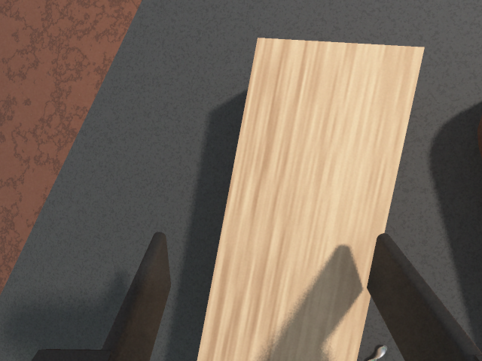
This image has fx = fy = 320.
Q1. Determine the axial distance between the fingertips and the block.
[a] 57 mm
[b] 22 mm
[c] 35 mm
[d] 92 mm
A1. [b]

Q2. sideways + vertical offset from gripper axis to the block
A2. 16 mm right; 12 mm up

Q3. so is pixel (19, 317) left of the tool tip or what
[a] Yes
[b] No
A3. [a]

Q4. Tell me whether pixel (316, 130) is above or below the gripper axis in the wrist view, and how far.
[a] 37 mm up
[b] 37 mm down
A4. [a]

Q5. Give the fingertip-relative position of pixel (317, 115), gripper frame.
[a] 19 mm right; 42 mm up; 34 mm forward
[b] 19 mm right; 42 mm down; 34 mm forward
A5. [a]

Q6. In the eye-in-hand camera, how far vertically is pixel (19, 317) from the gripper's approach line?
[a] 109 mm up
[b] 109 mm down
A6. [b]

